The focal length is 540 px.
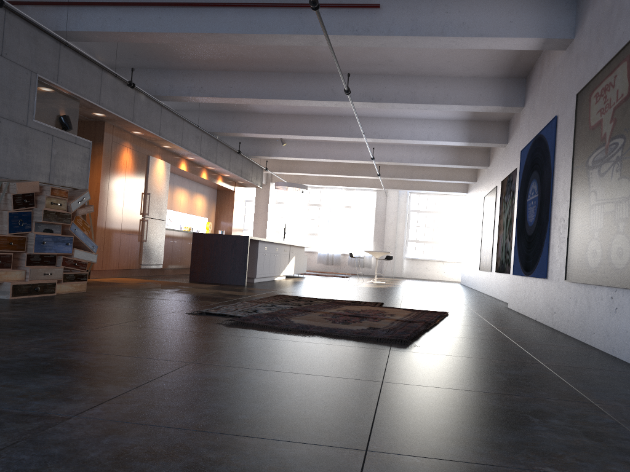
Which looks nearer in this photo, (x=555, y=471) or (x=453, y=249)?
(x=555, y=471)

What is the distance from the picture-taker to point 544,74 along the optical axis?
7938 mm

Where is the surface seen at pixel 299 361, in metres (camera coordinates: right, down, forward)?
(-0.24, 0.71, 3.41)

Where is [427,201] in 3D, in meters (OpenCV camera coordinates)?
(3.91, -2.05, 23.95)

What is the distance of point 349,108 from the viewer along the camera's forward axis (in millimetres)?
12016

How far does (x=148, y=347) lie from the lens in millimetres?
3507

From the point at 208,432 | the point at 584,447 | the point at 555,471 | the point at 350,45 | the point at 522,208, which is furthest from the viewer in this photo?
the point at 522,208

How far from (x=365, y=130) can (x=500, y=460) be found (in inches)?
444

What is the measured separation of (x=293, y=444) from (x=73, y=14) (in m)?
7.50

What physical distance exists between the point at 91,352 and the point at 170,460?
180cm

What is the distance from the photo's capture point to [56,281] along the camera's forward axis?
6.32m

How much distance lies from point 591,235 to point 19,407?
4969 millimetres

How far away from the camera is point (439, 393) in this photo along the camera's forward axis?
2.81 metres

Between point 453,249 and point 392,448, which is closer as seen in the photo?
point 392,448

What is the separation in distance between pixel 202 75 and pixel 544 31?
619 centimetres

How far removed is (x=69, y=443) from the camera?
1.77 metres

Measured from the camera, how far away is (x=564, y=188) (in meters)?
6.46

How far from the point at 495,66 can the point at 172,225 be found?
8874 mm

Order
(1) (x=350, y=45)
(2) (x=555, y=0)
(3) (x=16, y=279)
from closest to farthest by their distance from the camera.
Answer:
(3) (x=16, y=279), (2) (x=555, y=0), (1) (x=350, y=45)

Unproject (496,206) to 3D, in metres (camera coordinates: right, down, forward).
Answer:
(3.84, -1.00, 13.26)

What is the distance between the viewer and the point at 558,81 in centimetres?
708

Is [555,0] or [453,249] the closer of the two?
[555,0]

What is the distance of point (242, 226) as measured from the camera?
17190mm
